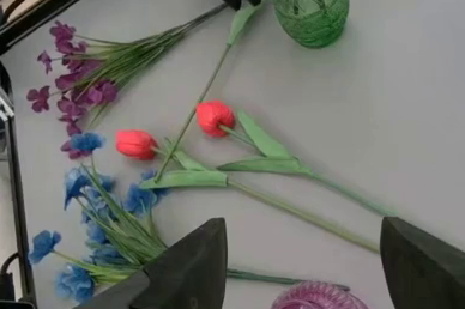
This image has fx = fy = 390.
Operator: Is the red tulip at (x=213, y=113)'s width bigger than 0.02 metres?
Robot: yes
Operator: Which is the closer of the two, the long green leaf at (x=270, y=147) or the purple bloom at (x=38, y=96)?
Robot: The long green leaf, by the look of it.
Operator: Distance of the red tulip at (x=213, y=113) from the lens, in m? No need to be exact.
Robot: Roughly 0.40 metres from the viewpoint.
